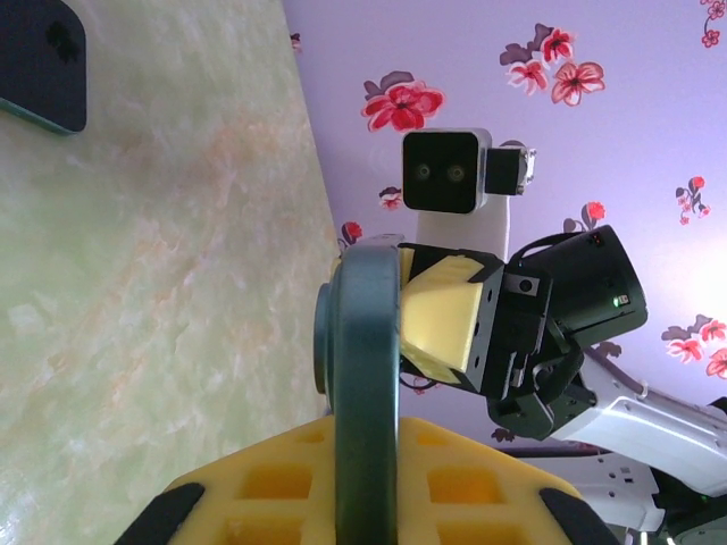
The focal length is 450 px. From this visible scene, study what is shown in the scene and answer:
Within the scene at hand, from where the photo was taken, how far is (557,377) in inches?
11.96

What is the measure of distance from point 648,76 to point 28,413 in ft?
2.41

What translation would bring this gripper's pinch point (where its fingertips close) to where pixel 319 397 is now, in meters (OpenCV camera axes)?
(-0.054, 0.123, 0.447)

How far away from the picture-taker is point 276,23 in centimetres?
57.0

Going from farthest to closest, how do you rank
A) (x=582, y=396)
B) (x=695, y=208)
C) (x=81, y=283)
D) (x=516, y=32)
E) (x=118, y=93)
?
(x=695, y=208) > (x=516, y=32) > (x=582, y=396) > (x=118, y=93) > (x=81, y=283)

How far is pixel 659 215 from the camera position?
2.148ft

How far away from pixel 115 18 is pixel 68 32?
59mm

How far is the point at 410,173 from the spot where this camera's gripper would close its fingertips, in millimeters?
163

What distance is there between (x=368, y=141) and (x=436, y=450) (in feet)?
2.11

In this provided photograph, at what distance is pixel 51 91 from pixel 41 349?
0.414 ft

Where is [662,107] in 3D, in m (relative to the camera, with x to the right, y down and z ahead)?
(0.408, -0.225, 0.602)

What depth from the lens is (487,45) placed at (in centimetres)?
60.7

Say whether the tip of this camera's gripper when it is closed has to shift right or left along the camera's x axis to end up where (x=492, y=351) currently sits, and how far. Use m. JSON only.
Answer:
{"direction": "right", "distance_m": 0.062}

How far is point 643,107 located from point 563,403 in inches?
19.36

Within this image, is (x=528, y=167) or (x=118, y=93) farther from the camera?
(x=118, y=93)

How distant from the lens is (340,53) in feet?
2.10

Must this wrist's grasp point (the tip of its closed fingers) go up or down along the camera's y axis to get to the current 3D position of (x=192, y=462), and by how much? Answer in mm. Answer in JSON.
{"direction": "down", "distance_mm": 98}

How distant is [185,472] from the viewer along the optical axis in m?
0.07

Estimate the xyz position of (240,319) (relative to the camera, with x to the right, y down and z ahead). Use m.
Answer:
(-0.106, 0.041, 0.384)

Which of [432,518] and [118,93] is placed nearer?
[432,518]

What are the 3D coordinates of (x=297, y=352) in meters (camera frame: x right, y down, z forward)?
(-0.074, 0.089, 0.496)

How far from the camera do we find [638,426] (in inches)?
13.44

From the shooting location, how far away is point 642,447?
353mm

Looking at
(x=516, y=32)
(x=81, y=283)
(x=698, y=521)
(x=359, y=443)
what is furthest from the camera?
(x=516, y=32)

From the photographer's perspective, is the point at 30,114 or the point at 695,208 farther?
the point at 695,208

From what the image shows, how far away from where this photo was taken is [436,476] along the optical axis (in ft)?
0.22

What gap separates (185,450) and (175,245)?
0.453ft
